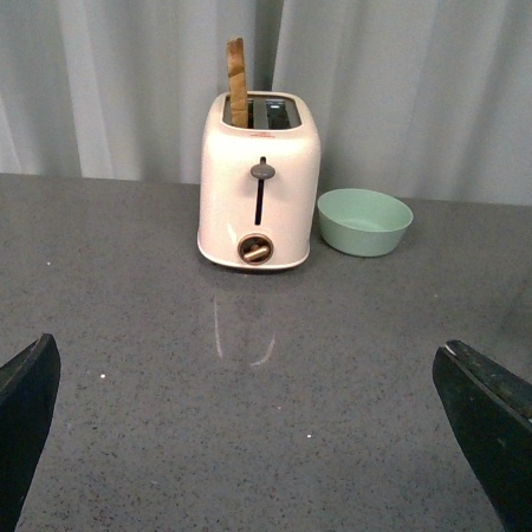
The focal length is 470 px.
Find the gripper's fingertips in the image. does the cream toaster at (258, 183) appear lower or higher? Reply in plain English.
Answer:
In the image, the cream toaster at (258, 183) appears higher than the gripper's fingertips.
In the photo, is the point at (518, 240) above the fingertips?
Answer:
Yes.
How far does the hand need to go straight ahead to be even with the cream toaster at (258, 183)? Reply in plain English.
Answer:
To be level with the cream toaster at (258, 183), the gripper must still advance 37.4 centimetres.
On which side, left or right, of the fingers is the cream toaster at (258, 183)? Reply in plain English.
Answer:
The cream toaster at (258, 183) is positioned to the gripper's right.
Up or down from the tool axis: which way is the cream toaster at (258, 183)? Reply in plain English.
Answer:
In the end effector's frame, pointing straight at the cream toaster at (258, 183) requires the gripper to move down.
